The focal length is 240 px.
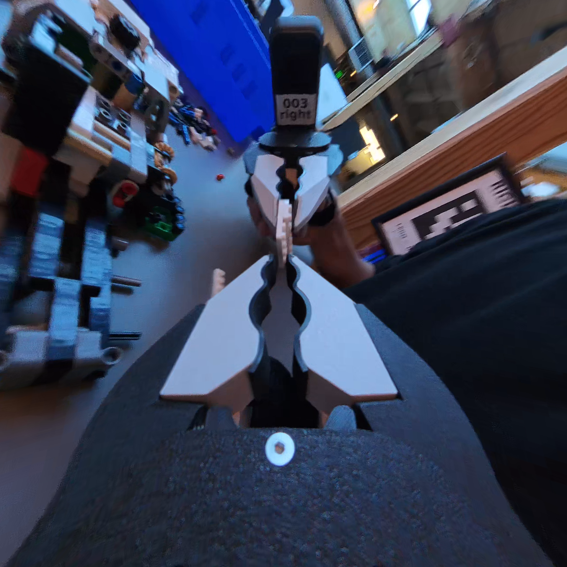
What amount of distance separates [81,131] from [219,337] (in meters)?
0.111

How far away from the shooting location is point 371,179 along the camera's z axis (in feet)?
2.763

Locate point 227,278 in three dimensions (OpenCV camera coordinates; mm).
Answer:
(-51, -5, 219)

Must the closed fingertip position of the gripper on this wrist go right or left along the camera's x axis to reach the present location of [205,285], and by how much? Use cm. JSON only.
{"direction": "left", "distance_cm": 6.3}

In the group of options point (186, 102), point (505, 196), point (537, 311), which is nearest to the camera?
point (537, 311)

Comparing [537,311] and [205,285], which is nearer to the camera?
[205,285]

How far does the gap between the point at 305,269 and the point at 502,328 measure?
22.7cm

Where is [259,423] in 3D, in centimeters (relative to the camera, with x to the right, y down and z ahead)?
(-1.7, 10.2, 17.3)

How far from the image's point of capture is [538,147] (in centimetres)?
63.8

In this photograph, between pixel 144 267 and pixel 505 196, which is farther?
pixel 505 196

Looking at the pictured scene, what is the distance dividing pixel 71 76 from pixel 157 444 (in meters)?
0.121

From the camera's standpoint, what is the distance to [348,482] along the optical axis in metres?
0.045

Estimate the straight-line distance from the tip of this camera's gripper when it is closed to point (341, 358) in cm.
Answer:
8.9

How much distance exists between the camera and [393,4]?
15.235 ft

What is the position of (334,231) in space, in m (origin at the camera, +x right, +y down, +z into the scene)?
(0.072, -0.074, 0.336)

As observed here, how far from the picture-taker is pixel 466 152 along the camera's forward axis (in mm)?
664

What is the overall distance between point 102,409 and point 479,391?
26.4 centimetres

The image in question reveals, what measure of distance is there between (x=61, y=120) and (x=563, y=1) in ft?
16.688

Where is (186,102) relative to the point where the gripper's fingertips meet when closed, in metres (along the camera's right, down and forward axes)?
(-0.121, -0.212, 0.145)

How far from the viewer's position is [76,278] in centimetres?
10.6

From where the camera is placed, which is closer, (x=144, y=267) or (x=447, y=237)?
(x=144, y=267)

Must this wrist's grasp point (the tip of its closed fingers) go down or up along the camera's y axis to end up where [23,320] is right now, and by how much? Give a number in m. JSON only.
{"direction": "down", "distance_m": 0.030}

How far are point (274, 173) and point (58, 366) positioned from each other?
0.180 metres

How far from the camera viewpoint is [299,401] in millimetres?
210

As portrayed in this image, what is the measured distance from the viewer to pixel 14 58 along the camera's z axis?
0.114 m

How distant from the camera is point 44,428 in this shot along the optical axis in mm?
91

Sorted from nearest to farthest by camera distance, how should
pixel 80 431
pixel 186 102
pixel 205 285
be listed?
pixel 80 431
pixel 205 285
pixel 186 102
